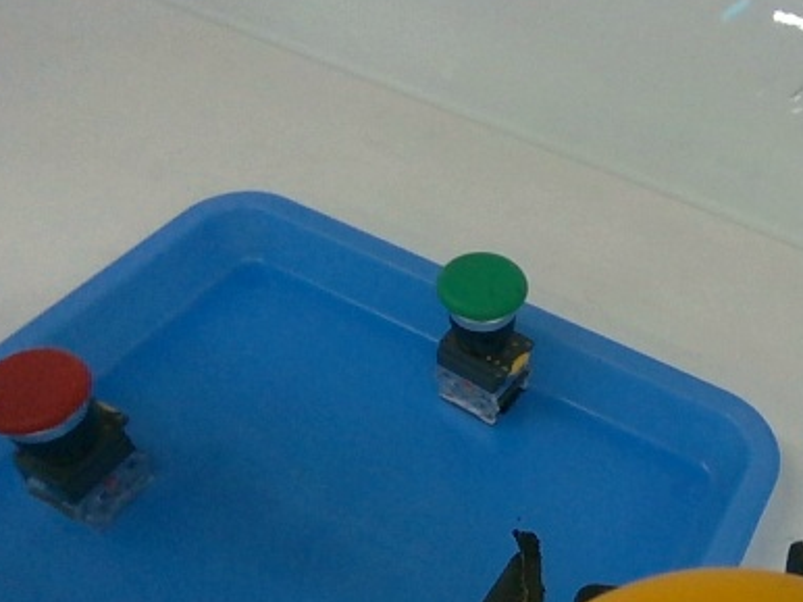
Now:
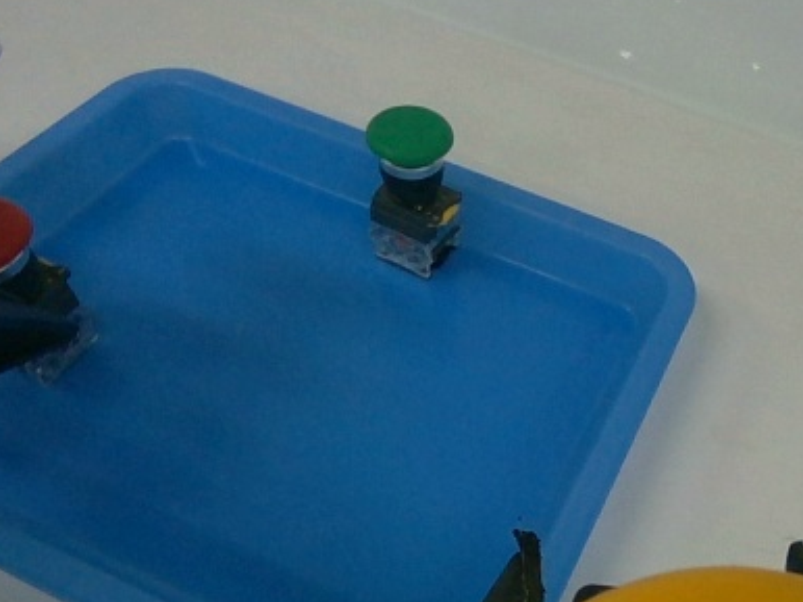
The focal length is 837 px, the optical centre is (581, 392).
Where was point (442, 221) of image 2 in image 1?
[511, 371]
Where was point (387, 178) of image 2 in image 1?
[457, 327]
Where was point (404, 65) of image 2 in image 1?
[481, 184]
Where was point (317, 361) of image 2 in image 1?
[372, 515]
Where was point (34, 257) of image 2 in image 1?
[93, 404]
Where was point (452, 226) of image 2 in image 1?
[521, 372]
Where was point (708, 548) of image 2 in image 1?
out of view
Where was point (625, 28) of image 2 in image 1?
[708, 152]
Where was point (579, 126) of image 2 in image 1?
[657, 253]
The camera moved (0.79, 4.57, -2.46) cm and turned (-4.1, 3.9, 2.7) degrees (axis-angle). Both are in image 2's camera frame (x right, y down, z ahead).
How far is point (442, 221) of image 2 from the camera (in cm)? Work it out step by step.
Match in image 1: (511, 371)
Lens distortion: small
Corrected for the turn = (511, 371) rotated by (4.1, -3.9, -2.7) degrees = (450, 315)
Shift in y = 315 - 221 = 94 px
Pixels from centre = 315 - 392 = -77 px
Depth = (focal length · move down - pixels from centre · move ahead) / shift = (837 · 4.57 - (-77) · (-2.46)) / 94 = (3825.09 - 189.42) / 94 = 3635.67 / 94 = 38.7 cm
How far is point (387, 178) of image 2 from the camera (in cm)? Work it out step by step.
Match in image 1: (457, 327)
Lens distortion: small
Corrected for the turn = (457, 327) rotated by (4.1, -3.9, -2.7) degrees = (392, 273)
Shift in y = 273 - 178 = 95 px
Pixels from centre = 273 - 392 = -119 px
Depth = (focal length · move down - pixels from centre · move ahead) / shift = (837 · 4.57 - (-119) · (-2.46)) / 95 = (3825.09 - 292.74) / 95 = 3532.35 / 95 = 37.2 cm
